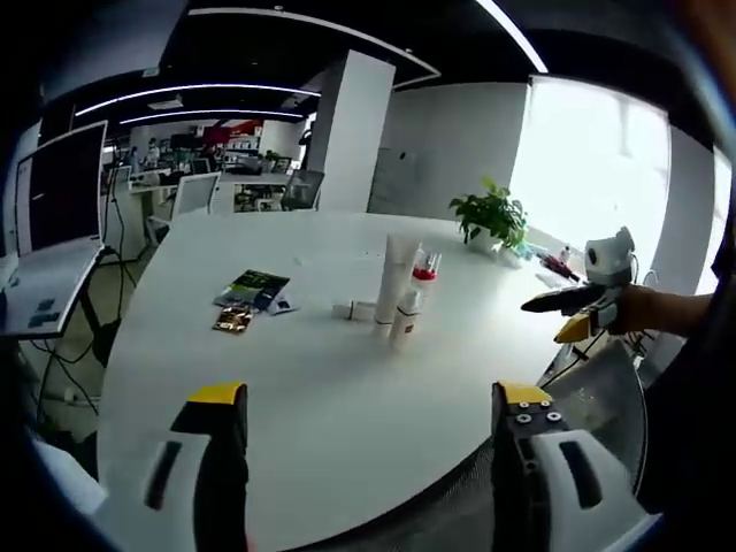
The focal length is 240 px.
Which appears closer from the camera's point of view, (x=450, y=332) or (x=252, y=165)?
(x=450, y=332)

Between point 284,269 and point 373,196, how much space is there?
351.1 cm

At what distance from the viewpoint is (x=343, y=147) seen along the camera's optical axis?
8.708ft

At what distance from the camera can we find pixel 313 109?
15.837 feet

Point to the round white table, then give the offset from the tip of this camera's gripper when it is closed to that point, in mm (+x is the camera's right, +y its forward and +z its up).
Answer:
(334, 403), offset (-48, 162, -116)

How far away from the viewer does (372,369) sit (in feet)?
1.157

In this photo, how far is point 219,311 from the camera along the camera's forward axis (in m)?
0.391

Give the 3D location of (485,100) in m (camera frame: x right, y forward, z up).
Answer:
(1.408, 2.176, 2.180)

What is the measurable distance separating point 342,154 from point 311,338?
9.232 ft

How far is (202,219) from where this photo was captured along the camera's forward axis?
852mm

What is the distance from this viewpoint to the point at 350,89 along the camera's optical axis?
2289 mm

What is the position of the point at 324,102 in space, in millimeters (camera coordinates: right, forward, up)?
(-624, 2550, 2277)

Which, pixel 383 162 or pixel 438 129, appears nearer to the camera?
pixel 438 129

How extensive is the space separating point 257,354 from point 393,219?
1.174 meters

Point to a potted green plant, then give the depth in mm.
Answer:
(492, 216), 992 mm

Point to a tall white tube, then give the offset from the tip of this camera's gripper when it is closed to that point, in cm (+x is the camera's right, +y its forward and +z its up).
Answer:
(397,280), offset (4.2, 25.5, 4.5)

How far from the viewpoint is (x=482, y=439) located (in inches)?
9.89

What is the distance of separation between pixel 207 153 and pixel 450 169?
14.787ft

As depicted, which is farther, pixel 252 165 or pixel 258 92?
pixel 258 92

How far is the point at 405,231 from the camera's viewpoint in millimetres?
1147
